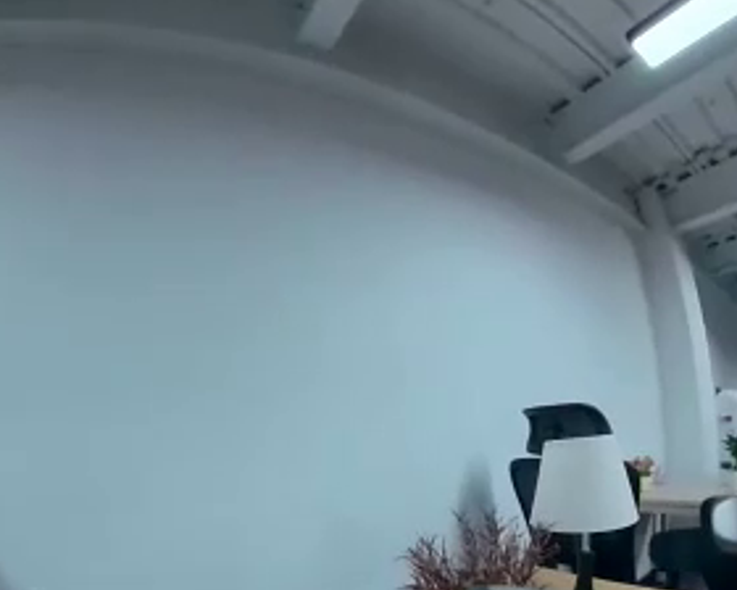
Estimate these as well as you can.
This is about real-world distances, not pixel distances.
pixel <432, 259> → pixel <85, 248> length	1.26 m.
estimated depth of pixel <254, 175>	1.34 m.
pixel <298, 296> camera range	1.28 m.
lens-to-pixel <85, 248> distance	0.96 m.
